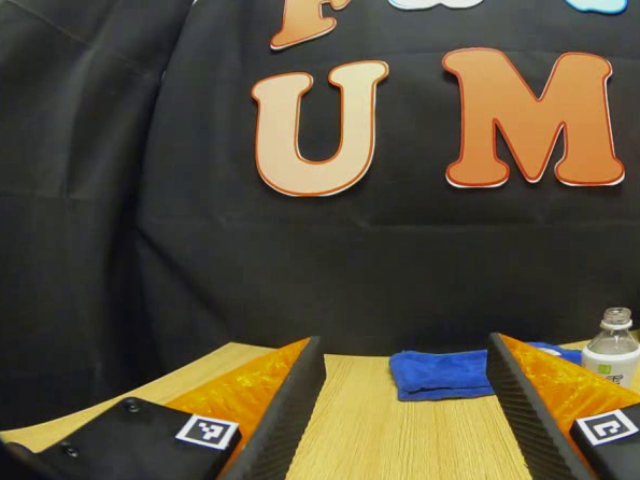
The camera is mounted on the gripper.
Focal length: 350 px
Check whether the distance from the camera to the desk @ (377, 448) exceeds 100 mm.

Yes.

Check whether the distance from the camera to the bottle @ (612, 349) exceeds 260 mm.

Yes.

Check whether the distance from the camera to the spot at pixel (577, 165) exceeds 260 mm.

Yes.

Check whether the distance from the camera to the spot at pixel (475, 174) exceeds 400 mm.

Yes.

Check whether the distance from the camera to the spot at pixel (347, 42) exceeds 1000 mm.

No.

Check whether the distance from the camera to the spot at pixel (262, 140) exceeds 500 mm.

Yes.

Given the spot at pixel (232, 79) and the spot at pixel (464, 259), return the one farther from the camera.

spot at pixel (232, 79)

